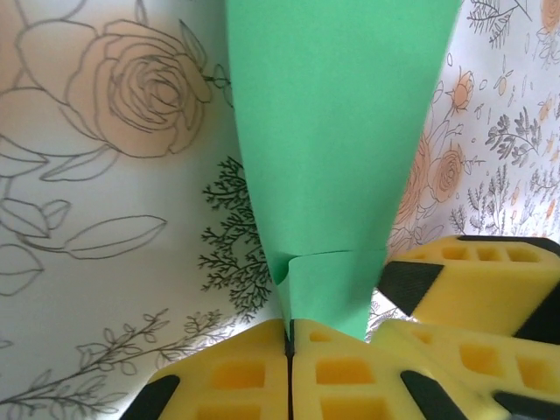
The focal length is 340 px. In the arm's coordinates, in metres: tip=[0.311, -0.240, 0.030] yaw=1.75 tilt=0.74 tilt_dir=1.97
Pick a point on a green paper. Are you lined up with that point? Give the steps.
Green paper: at (335, 76)
Spot straight below the gripper: (255, 311)
Offset right in the picture ~ 0.028 m
Offset up in the picture ~ 0.068 m
Picture right, in the arm's axes = (cos(yaw), sin(yaw)) = (cos(1.75), sin(1.75)) = (-0.178, 0.984)
Picture up, in the arm's axes = (-sin(yaw), cos(yaw)) = (-0.984, -0.178)
Move = offset right * picture right + offset up * picture up = 0.028 * (-0.178, 0.984) + 0.068 * (-0.984, -0.178) = (-0.072, 0.015) m
Target = tip + move = (0.311, -0.240) + (-0.072, 0.015) = (0.239, -0.225) m
Distance to move = sqrt((-0.072)**2 + 0.015**2) = 0.074 m
Lined up (within 0.02 m)? 0.074 >= 0.02, so no
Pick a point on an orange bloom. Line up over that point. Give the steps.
Orange bloom: at (416, 183)
Spot straight below the gripper: (255, 311)
Offset right in the picture ~ 0.088 m
Offset up in the picture ~ 0.026 m
Picture right, in the arm's axes = (cos(yaw), sin(yaw)) = (cos(1.75), sin(1.75)) = (-0.178, 0.984)
Picture up, in the arm's axes = (-sin(yaw), cos(yaw)) = (-0.984, -0.178)
Move = offset right * picture right + offset up * picture up = 0.088 * (-0.178, 0.984) + 0.026 * (-0.984, -0.178) = (-0.041, 0.082) m
Target = tip + move = (0.311, -0.240) + (-0.041, 0.082) = (0.270, -0.158) m
Distance to move = sqrt((-0.041)**2 + 0.082**2) = 0.092 m
Already lined up (within 0.02 m)? 0.092 >= 0.02, so no
